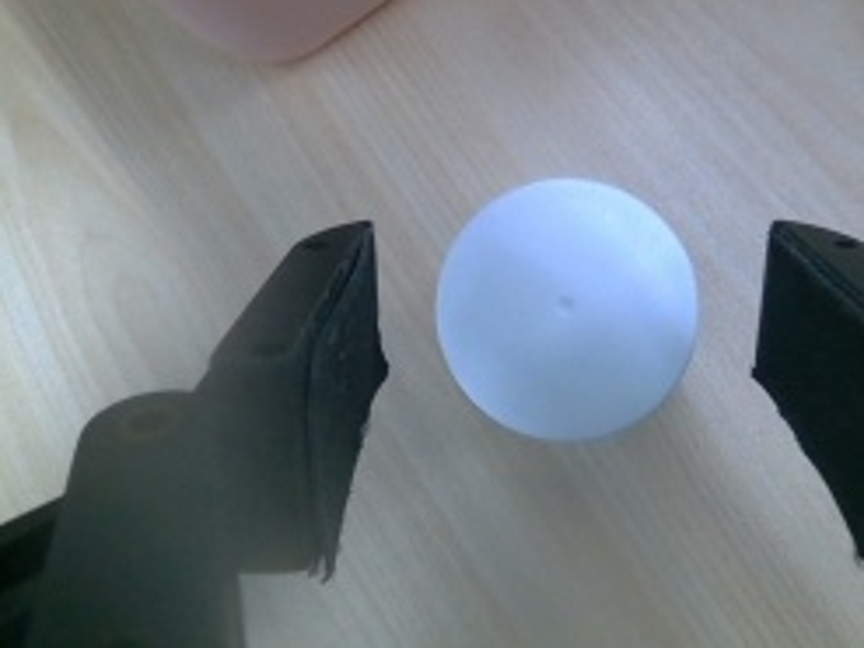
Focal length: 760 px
Not the length, the width: how wide is the white ball located at (568, 299)?
(A) 25 millimeters
(B) 39 millimeters
Answer: (B)
